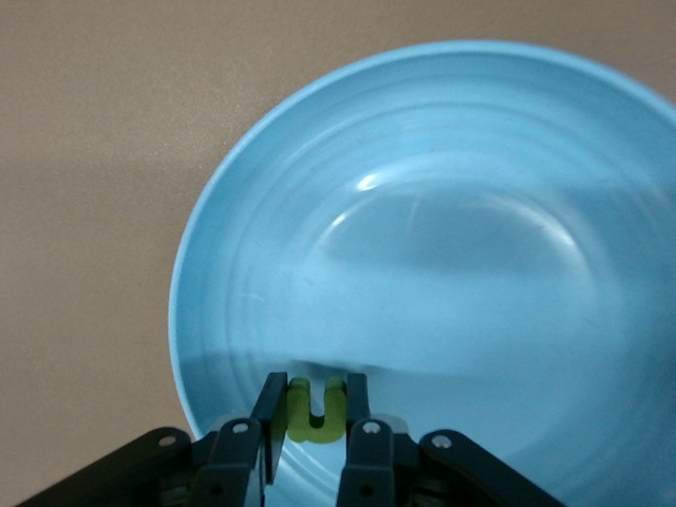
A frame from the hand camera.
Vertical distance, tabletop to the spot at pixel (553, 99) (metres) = 0.017
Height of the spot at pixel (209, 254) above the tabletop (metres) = 0.018
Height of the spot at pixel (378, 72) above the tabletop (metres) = 0.024
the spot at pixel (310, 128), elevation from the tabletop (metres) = 0.016
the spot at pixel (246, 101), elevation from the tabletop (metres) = 0.000
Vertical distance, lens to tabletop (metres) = 0.161
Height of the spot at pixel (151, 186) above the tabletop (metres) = 0.000
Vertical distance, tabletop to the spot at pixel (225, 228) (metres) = 0.016
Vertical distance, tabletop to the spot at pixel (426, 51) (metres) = 0.028
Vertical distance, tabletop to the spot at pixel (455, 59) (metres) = 0.025
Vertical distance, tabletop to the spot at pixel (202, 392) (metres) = 0.022
